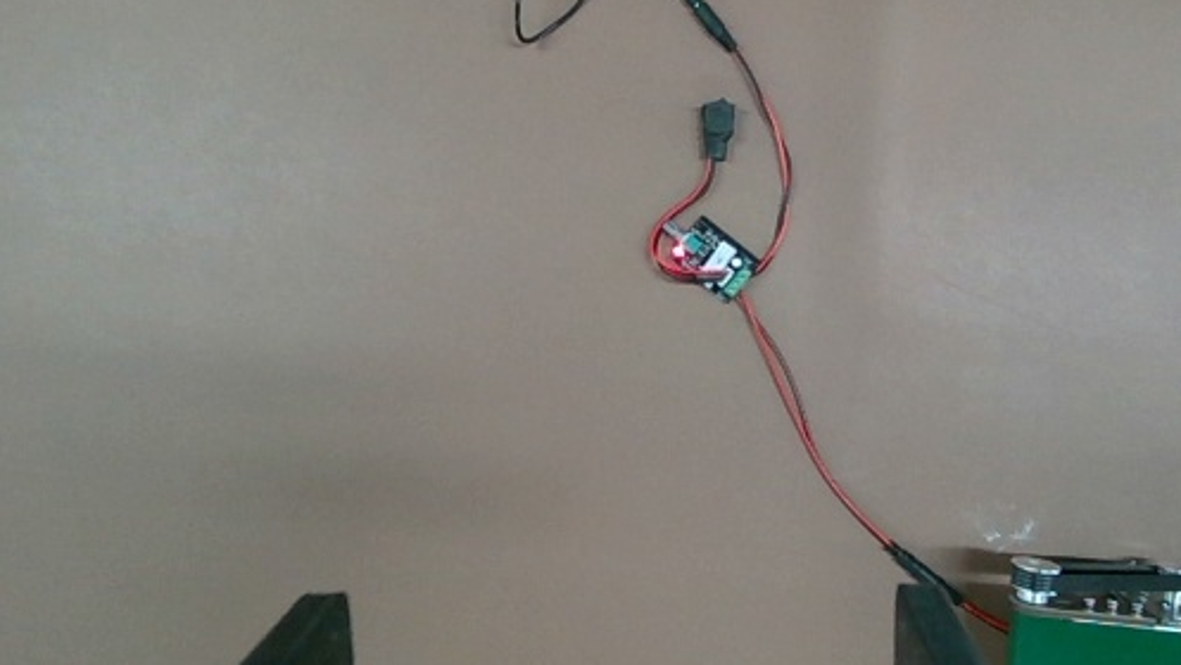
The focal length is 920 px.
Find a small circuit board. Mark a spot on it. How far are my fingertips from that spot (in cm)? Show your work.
Where the fingertips would meet: at (629, 610), depth ≈ 16.4 cm
Small circuit board: at (714, 252), depth ≈ 59.0 cm
Forward = object depth − fingertip depth = 59.0 − 16.4 = 42.6 cm
Right of the fingertips ≈ 2.8 cm
Down from the fingertips ≈ -6.8 cm
Distance = √(forward² + right² + down²) = √(42.6² + 2.8² + (-6.8)²) = 43.2 cm
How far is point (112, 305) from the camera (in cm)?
58.9
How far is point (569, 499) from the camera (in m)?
0.594
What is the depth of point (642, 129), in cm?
60.2
